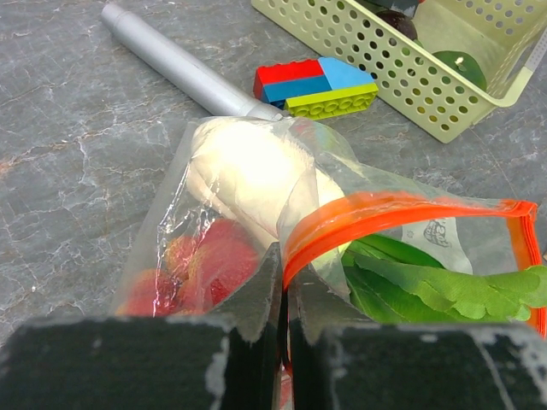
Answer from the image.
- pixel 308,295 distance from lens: 9 centimetres
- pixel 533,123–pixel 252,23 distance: 35 centimetres
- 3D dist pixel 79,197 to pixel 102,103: 9 centimetres
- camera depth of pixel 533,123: 42 centimetres
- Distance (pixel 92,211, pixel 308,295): 26 centimetres
